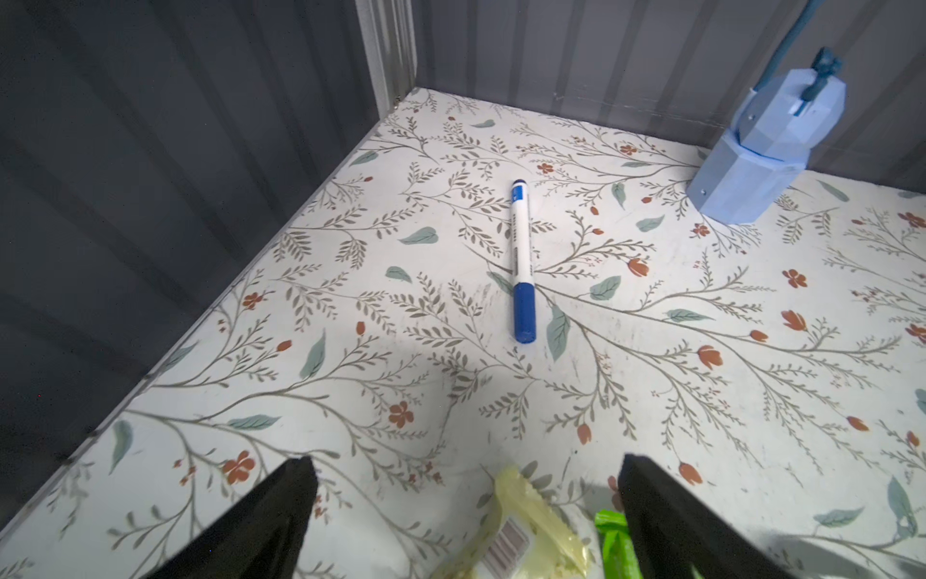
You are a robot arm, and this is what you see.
What is the distance that the fingertips are from the blue-capped marker at (525, 318) in metres? No need to be exact. Number only. 0.13
The yellow packet at (525, 545) is on the left or the right of the end effector? right
How much up-down offset separates the yellow packet at (525, 545) from the TCP's approach line in the tool frame in metres? No need to be exact. 0.07 down
How far ahead of the fingertips is the yellow packet at (525, 545), measured along the gripper's pointing direction in metres? No need to be exact. Number only. 0.02
